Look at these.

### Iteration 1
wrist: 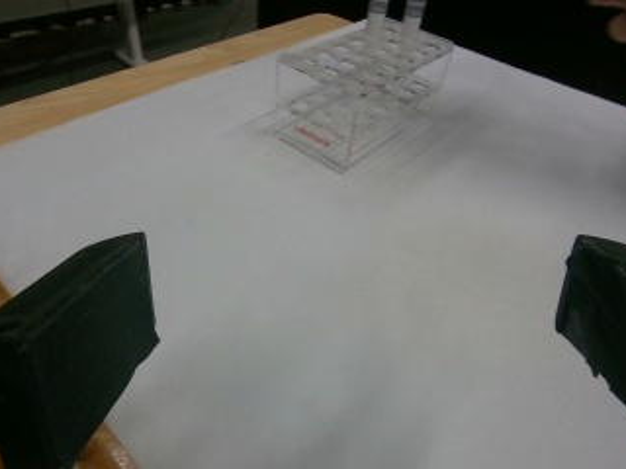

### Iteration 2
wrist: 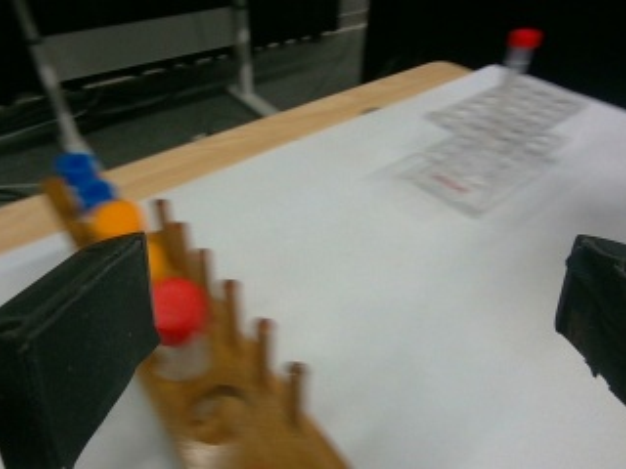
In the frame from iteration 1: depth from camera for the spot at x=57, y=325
61mm
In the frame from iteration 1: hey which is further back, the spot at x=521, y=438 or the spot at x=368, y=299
the spot at x=368, y=299
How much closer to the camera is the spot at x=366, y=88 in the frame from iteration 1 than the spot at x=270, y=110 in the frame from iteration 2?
1510mm
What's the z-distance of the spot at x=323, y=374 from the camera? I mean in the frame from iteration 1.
226mm
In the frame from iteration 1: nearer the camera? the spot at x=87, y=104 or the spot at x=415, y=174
the spot at x=415, y=174
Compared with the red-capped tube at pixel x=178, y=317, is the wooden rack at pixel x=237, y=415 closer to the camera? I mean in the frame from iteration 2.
no
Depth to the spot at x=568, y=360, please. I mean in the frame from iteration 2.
279mm
